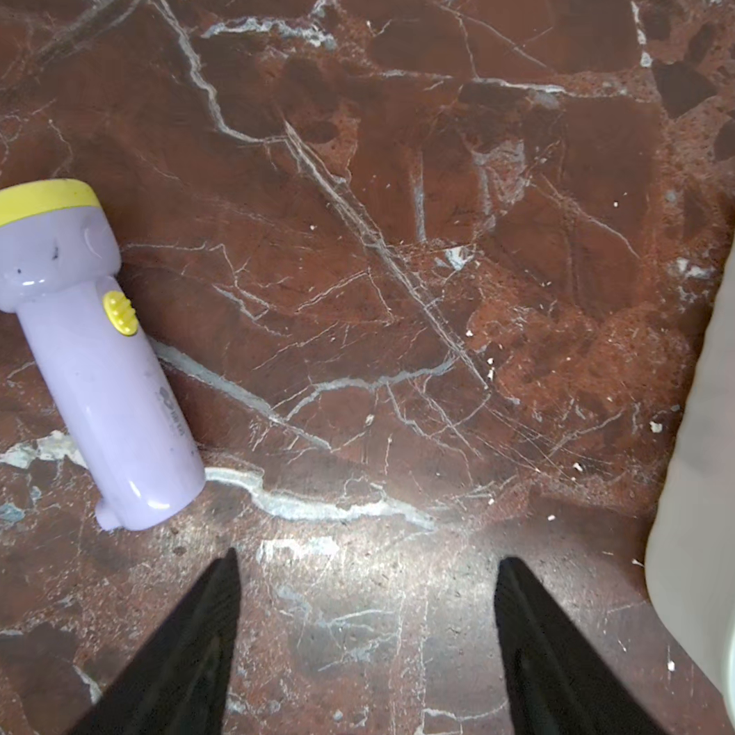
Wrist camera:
Judged from the camera's view, is the sentence 'the lavender flashlight is not on the gripper's left' false or true?
False.
Was the camera aimed too far left to have the lavender flashlight centred?
No.
